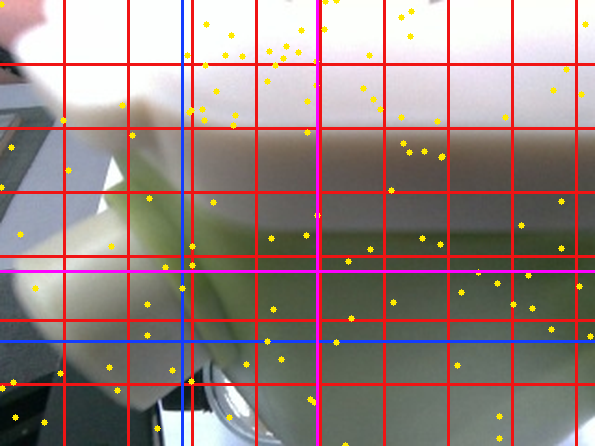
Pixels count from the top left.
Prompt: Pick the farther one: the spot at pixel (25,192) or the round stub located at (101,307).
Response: the spot at pixel (25,192)

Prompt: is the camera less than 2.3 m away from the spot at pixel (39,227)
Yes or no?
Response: yes

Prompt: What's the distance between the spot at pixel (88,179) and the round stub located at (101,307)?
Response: approx. 1.39 m

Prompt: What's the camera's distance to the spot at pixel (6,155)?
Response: approx. 1.35 m

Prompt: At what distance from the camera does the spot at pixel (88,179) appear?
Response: approx. 1.27 m

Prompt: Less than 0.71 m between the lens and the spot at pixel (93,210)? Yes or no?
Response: no

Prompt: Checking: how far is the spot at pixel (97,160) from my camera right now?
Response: approx. 1.33 m

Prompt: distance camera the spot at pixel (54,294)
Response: approx. 0.03 m

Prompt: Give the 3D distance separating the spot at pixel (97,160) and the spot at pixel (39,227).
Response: approx. 0.29 m

